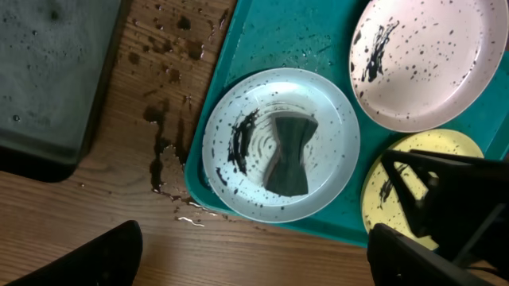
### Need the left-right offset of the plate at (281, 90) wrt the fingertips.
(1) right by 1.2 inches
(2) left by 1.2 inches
1

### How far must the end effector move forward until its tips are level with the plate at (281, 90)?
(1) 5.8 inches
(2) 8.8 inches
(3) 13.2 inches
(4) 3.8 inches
2

